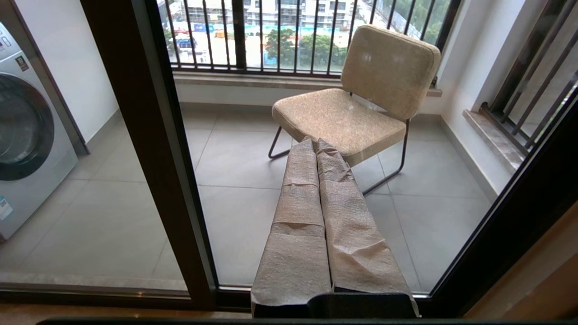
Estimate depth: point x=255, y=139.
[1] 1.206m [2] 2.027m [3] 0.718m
2
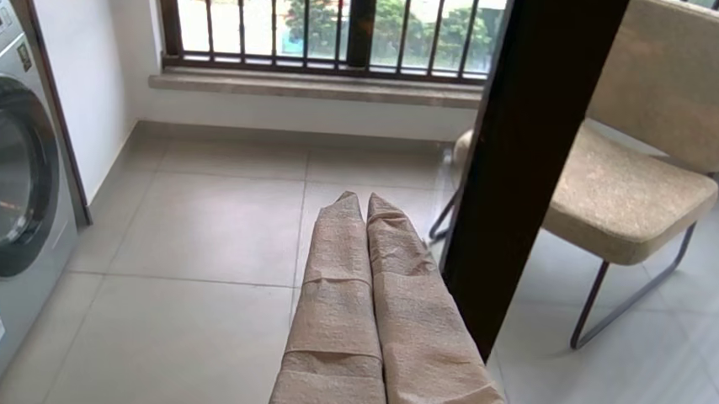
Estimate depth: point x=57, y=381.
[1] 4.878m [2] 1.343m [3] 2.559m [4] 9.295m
2
